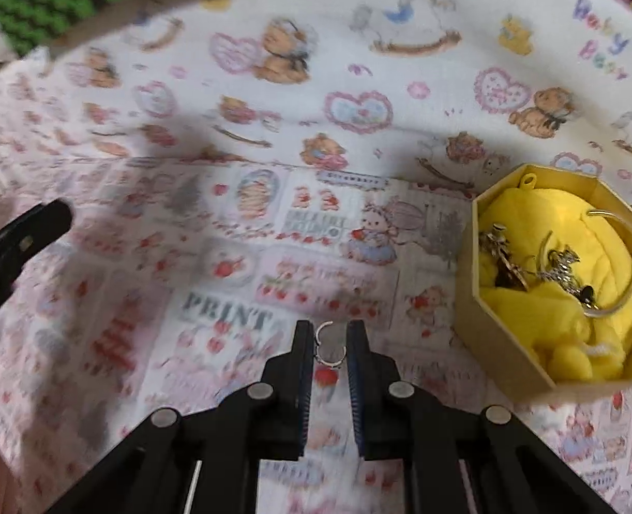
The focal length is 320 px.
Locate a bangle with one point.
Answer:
(627, 261)

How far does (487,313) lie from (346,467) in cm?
8.9

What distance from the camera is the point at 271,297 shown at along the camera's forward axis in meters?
0.162

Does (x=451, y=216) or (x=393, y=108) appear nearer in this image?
(x=393, y=108)

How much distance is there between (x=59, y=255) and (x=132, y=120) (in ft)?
0.399

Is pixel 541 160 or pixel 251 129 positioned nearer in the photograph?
pixel 541 160

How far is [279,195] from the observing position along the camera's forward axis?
19.2 centimetres

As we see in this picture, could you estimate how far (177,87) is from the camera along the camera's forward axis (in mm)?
157

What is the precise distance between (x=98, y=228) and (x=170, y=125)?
96mm

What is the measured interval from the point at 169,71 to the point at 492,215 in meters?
0.192

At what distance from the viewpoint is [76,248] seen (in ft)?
0.635

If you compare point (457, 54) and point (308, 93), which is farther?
point (308, 93)

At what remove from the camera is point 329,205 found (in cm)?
18.3

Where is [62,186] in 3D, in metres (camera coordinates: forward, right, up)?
(0.242, -0.261, 0.069)

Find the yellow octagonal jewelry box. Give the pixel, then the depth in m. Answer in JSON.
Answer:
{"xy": [496, 313], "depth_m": 0.111}

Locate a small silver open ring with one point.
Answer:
[329,344]

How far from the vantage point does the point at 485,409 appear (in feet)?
0.221

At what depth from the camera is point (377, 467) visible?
0.380ft

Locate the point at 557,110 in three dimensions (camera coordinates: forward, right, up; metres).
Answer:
(0.106, 0.115, 0.069)

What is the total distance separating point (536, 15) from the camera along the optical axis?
7.1 cm
